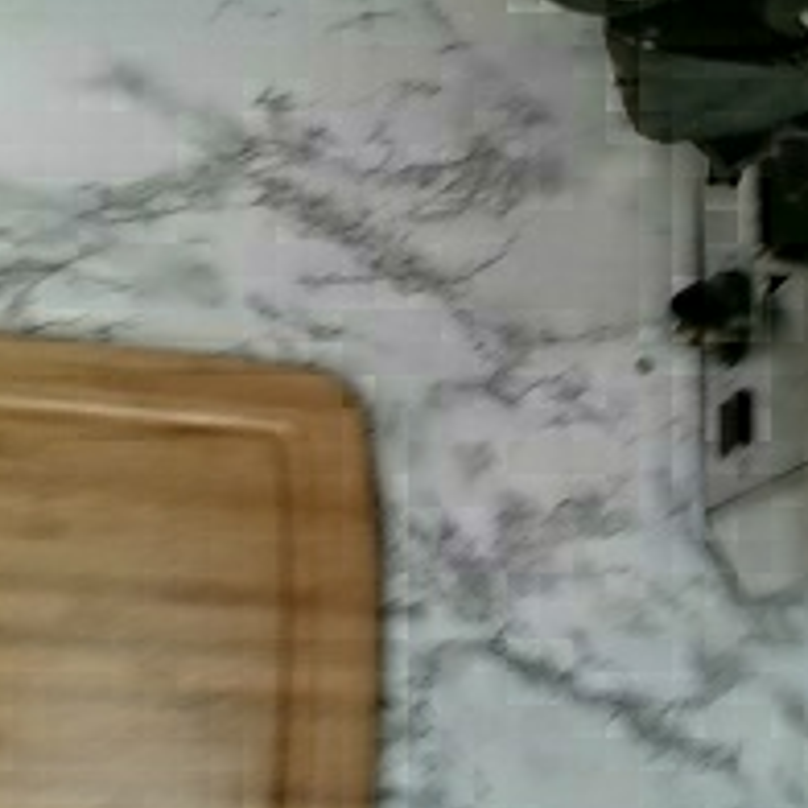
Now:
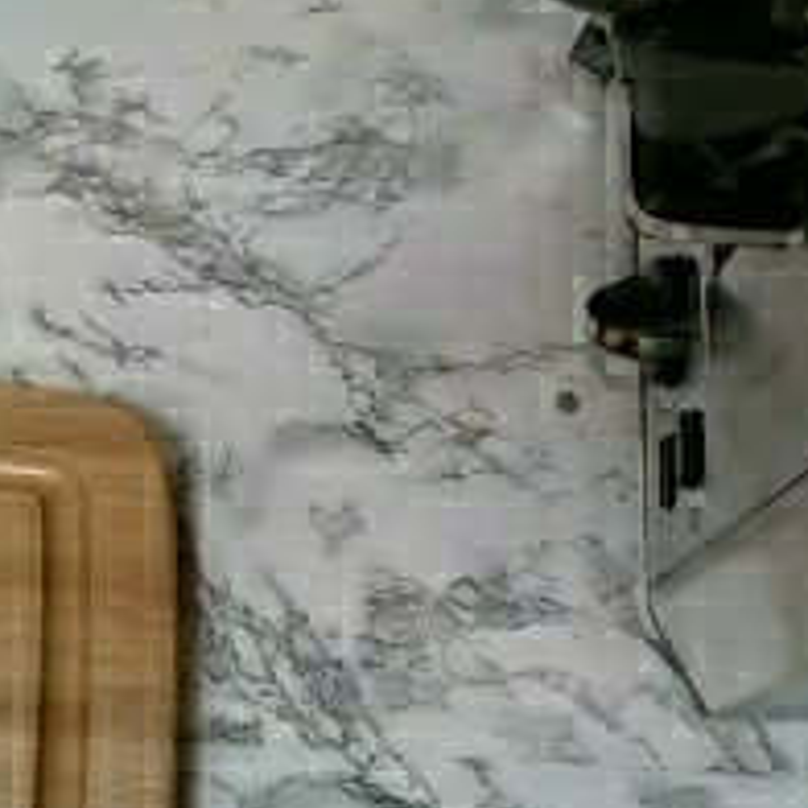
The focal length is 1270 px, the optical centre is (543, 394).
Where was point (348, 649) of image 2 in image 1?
[487, 550]
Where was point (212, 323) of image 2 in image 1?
[380, 306]
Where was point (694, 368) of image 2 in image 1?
[749, 355]
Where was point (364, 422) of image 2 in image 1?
[494, 381]
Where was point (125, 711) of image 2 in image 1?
[340, 595]
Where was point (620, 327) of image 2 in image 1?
[694, 327]
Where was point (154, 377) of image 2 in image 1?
[340, 349]
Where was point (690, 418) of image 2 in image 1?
[742, 394]
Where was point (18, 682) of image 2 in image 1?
[267, 576]
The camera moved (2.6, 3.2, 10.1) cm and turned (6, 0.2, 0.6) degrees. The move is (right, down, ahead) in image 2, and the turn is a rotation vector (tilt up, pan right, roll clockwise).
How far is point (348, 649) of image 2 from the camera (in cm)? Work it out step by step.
Match in image 1: (487, 550)
Lens distortion: small
With the camera's turn undone = (487, 550) rotated by (-6, -0.2, -0.6) degrees = (484, 688)
Parallax in x = 484 - 348 = 136 px
Pixels from centre = 484 - 543 = -59 px
Depth = (focal length * move right - pixels from centre * move ahead) / parallax = (1270 * 2.6 - (-59) * 10.1) / 136 = (3302 - (-595.9)) / 136 = 3897.9 / 136 = 28.7 cm
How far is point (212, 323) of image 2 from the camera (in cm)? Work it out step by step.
Match in image 1: (380, 306)
Lens distortion: small
With the camera's turn undone = (380, 306) rotated by (-6, -0.2, -0.6) degrees = (376, 441)
Parallax in x = 376 - 212 = 164 px
Pixels from centre = 376 - 543 = -167 px
Depth = (focal length * move right - pixels from centre * move ahead) / parallax = (1270 * 2.6 - (-167) * 10.1) / 164 = (3302 - (-1686.7)) / 164 = 4988.7 / 164 = 30.4 cm
